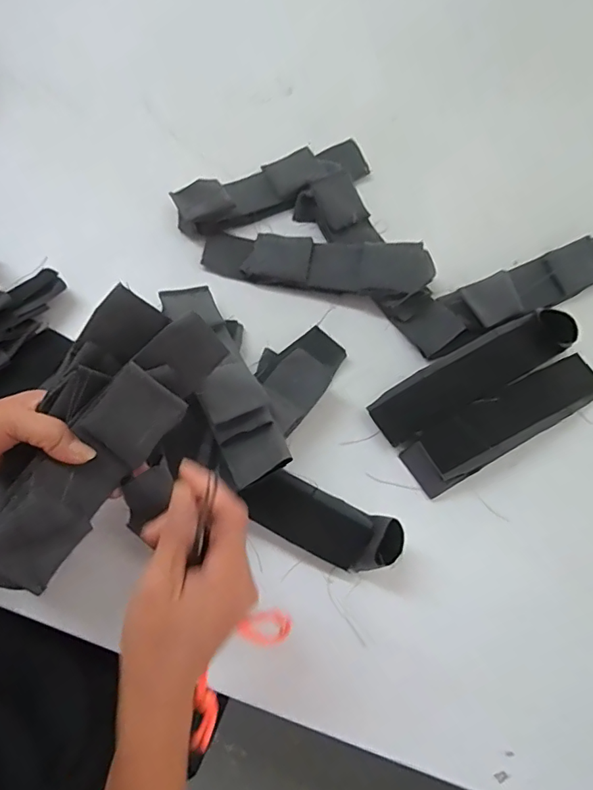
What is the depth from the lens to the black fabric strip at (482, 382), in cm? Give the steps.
Edges: (377, 426), (573, 318)
Real span parallel to the image plane ≈ 19.0 cm
Span in the image = sqrt((573 - 377)^2 + (426 - 318)^2) = 224 px
Focal length ≈ 500 px
Depth = focal length * real span / span in the image = 500 * 19.0 / 224 = 42.4 cm
